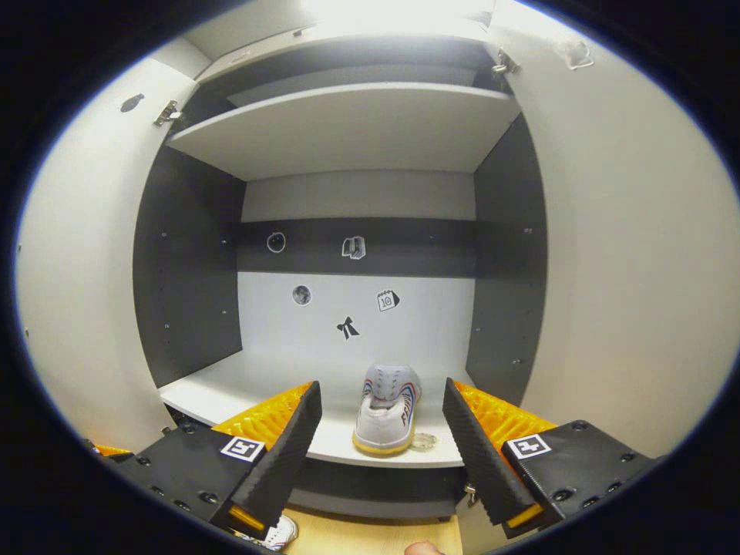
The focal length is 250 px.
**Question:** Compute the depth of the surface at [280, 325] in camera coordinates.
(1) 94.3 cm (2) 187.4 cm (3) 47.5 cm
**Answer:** (3)

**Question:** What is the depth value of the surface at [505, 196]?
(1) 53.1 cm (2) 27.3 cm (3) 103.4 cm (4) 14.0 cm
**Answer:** (2)

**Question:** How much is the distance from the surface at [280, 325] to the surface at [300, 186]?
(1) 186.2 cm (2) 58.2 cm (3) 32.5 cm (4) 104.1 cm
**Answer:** (3)

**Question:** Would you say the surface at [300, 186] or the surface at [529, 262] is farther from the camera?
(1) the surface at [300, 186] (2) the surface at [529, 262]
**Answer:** (1)

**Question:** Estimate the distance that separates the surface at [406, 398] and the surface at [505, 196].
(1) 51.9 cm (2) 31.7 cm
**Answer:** (2)

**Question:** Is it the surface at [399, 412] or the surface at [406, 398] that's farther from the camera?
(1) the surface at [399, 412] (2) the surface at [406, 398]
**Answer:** (2)

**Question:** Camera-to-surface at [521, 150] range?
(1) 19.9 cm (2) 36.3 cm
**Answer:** (1)

